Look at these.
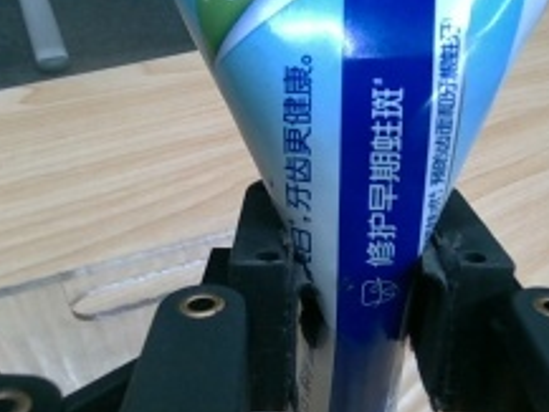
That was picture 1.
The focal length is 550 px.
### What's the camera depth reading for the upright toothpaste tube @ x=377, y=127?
The distance between the lens and the upright toothpaste tube @ x=377, y=127 is 7.3 centimeters.

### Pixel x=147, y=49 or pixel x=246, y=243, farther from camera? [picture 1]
Between pixel x=147, y=49 and pixel x=246, y=243, the one lying at greater depth is pixel x=147, y=49.

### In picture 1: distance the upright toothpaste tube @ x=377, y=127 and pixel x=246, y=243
distance from the upright toothpaste tube @ x=377, y=127 to pixel x=246, y=243 is roughly 2.6 centimeters

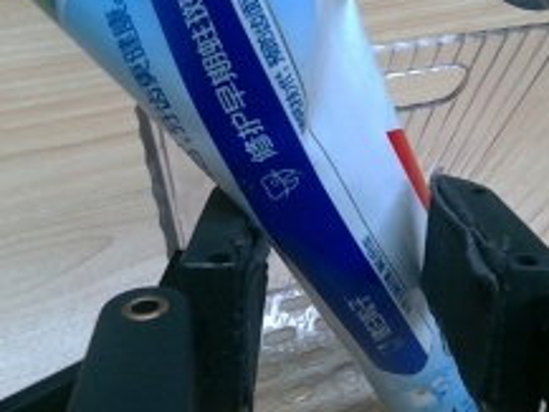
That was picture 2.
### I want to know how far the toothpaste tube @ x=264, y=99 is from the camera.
The photo places the toothpaste tube @ x=264, y=99 at a depth of 7.7 centimeters.

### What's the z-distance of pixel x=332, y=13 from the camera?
The estimated depth of pixel x=332, y=13 from the camera is 7.7 centimeters.

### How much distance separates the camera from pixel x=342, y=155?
Pixel x=342, y=155 lies at roughly 8.5 centimeters from the camera.

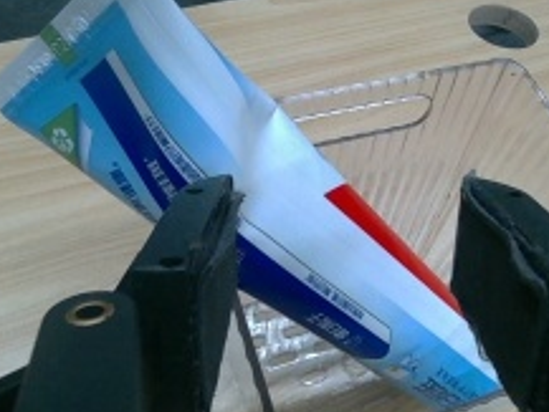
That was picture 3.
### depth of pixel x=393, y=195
The distance from the camera to pixel x=393, y=195 comes out to 20.6 centimeters.

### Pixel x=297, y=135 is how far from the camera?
The camera is separated from pixel x=297, y=135 by 13.4 centimeters.

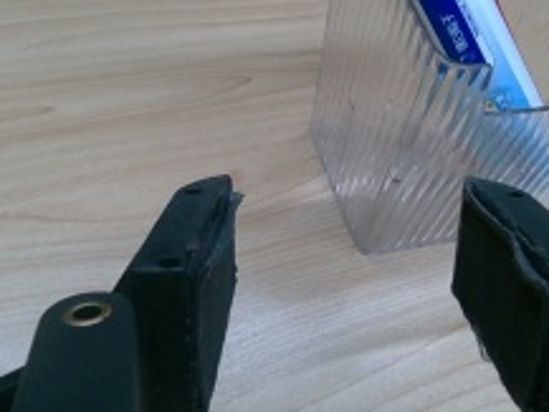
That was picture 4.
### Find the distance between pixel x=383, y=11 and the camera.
Pixel x=383, y=11 has a depth from the camera of 17.2 centimeters.

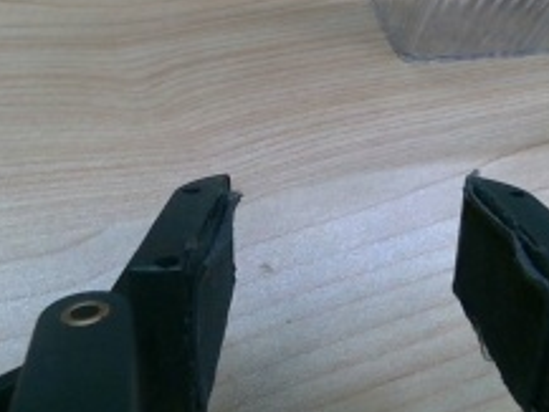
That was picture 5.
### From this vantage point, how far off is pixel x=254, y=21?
Measured from the camera, pixel x=254, y=21 is 18.3 centimeters away.

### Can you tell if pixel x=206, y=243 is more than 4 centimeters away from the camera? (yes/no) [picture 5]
yes

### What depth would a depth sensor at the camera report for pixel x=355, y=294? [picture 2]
The camera is separated from pixel x=355, y=294 by 9.8 centimeters.

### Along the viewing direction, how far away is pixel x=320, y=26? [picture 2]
The photo places pixel x=320, y=26 at a depth of 7.6 centimeters.

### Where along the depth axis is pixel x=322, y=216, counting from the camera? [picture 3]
Seen from the camera, pixel x=322, y=216 lies at a depth of 13.7 centimeters.

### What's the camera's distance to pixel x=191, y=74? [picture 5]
The camera sees pixel x=191, y=74 at a depth of 16.8 centimeters.

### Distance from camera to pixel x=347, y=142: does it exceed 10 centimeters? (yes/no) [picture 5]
yes

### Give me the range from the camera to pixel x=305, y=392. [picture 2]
The camera sees pixel x=305, y=392 at a depth of 19.5 centimeters.

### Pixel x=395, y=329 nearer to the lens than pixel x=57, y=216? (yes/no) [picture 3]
yes

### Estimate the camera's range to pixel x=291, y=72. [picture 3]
The depth at pixel x=291, y=72 is 33.5 centimeters.

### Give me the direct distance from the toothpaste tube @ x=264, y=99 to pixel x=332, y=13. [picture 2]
Measured in 3D, the distance from the toothpaste tube @ x=264, y=99 to pixel x=332, y=13 is 1.6 centimeters.

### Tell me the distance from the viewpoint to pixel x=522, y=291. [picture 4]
The estimated depth of pixel x=522, y=291 from the camera is 7.7 centimeters.

